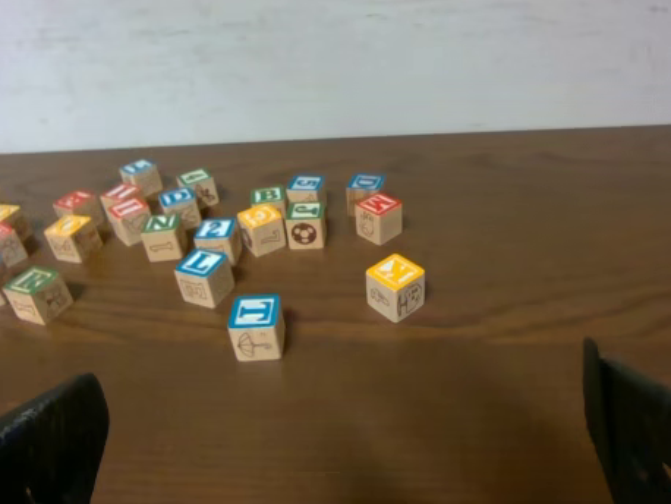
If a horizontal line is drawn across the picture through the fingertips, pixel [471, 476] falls below it.
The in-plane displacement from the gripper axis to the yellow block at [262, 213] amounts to 0.064 m to the left and 0.079 m down.
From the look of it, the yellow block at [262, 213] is 0.408 m from the camera.
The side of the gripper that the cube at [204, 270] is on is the left.
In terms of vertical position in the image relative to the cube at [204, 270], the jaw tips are further down.
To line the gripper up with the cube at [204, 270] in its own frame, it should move 0.097 m to the left and 0.094 m down.
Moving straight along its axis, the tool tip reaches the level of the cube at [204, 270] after 0.233 m.
